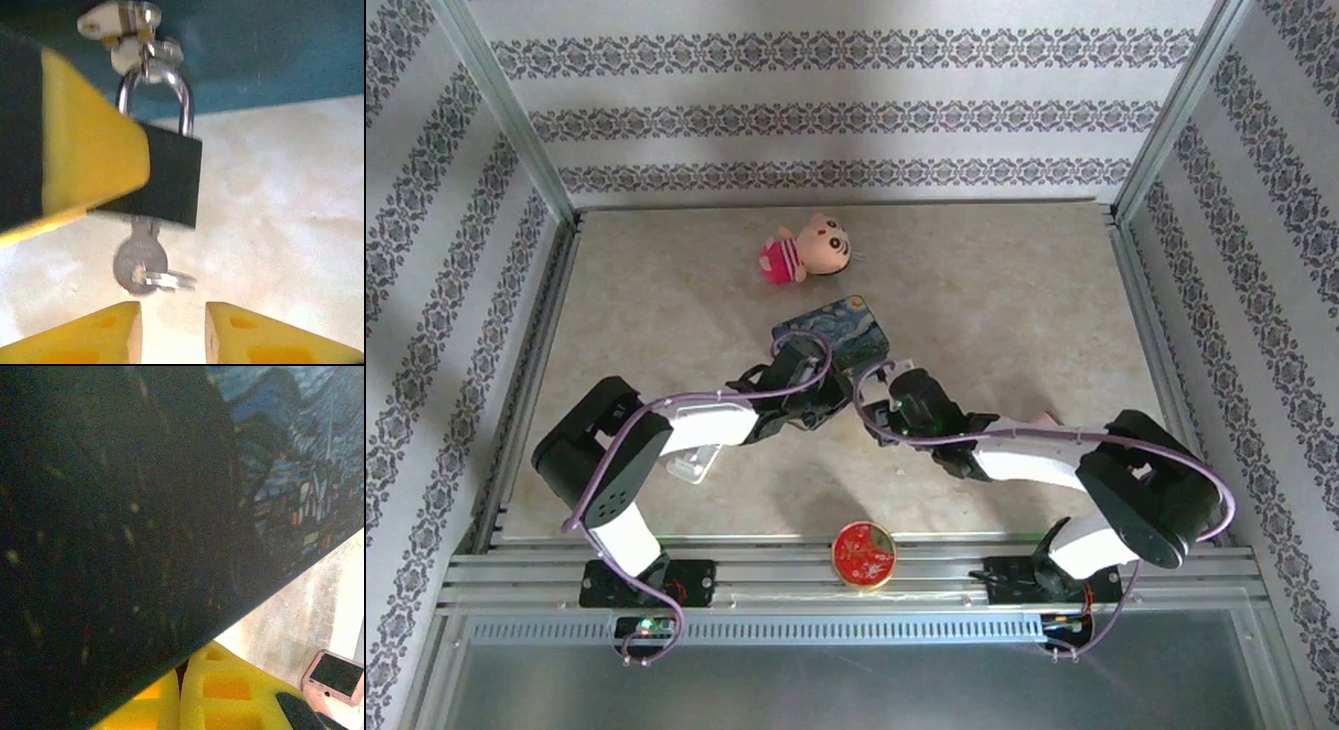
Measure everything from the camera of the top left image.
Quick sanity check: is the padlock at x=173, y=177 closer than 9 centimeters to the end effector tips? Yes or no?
yes
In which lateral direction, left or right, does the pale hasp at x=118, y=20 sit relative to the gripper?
left
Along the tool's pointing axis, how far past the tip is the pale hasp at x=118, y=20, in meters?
0.045 meters
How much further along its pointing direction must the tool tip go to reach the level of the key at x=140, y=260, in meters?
0.019 meters
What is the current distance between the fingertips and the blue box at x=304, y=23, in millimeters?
83 millimeters
